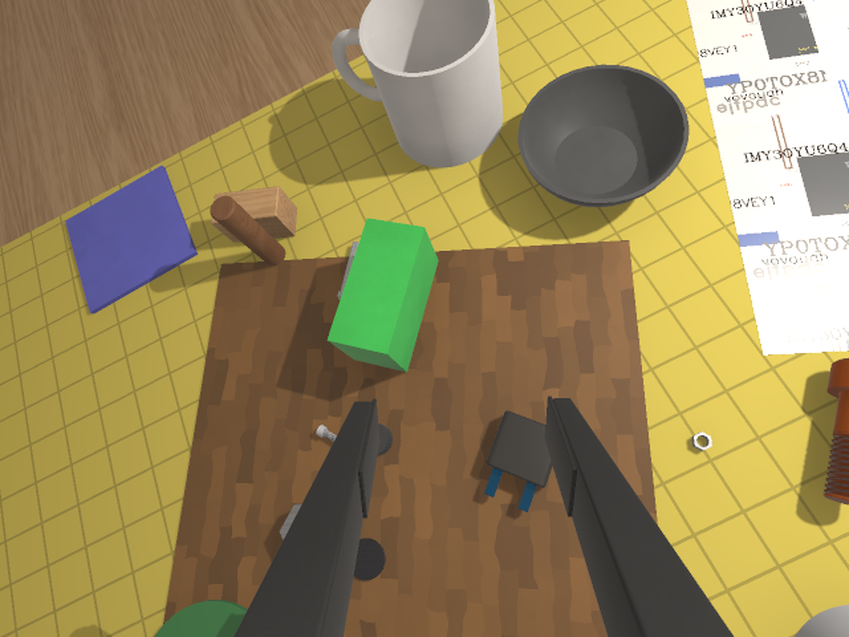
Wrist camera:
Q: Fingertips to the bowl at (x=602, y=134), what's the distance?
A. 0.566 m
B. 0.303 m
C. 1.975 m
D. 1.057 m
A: B
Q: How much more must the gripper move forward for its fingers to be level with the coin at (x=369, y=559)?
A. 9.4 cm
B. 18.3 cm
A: A
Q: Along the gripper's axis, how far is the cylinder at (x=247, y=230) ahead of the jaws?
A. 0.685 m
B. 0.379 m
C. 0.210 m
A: C
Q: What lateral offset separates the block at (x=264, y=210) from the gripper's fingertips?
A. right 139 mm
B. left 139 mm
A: B
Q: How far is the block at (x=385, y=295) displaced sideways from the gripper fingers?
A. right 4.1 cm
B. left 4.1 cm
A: B
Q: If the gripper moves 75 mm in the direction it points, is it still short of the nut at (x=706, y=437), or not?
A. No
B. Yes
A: B
